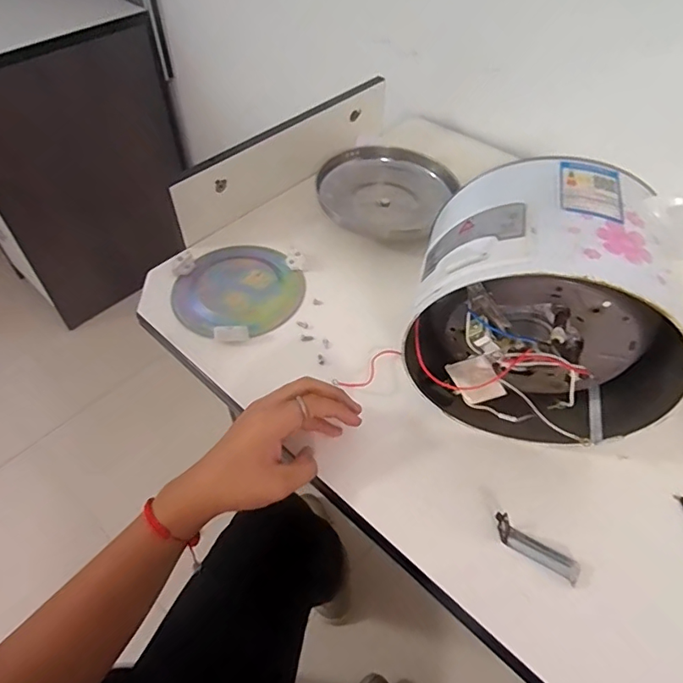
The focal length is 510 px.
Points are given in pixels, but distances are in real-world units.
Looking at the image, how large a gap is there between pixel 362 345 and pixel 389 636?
0.734 metres

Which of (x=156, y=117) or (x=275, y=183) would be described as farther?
(x=156, y=117)

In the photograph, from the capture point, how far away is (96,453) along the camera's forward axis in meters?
1.252

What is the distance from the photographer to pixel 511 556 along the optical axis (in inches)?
16.42

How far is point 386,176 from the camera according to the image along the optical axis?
2.300ft

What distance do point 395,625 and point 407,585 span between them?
0.249 ft

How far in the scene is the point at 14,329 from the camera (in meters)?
1.528

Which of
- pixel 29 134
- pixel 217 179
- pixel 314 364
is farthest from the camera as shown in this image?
pixel 29 134

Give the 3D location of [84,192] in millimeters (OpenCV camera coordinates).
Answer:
(-703, -407, 1367)

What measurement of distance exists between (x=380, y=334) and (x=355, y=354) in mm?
38

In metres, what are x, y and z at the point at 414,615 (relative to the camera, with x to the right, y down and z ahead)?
(0.143, 0.542, 1.015)

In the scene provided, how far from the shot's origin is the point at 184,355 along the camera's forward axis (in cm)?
54.3

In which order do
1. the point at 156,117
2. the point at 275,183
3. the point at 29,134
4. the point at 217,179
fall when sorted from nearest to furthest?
the point at 217,179 → the point at 275,183 → the point at 29,134 → the point at 156,117

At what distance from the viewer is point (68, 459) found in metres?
1.231

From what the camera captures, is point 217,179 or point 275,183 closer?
point 217,179

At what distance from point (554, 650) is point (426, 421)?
0.660 ft

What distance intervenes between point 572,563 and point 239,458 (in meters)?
0.279

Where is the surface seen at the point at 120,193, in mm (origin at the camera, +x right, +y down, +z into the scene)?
(-629, -422, 1426)

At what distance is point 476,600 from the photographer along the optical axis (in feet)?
1.317

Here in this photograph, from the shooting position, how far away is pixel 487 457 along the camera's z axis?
1.536ft

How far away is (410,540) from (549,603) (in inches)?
4.42

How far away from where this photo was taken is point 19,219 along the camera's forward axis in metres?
1.304

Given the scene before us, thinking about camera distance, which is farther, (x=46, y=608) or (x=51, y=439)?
(x=51, y=439)
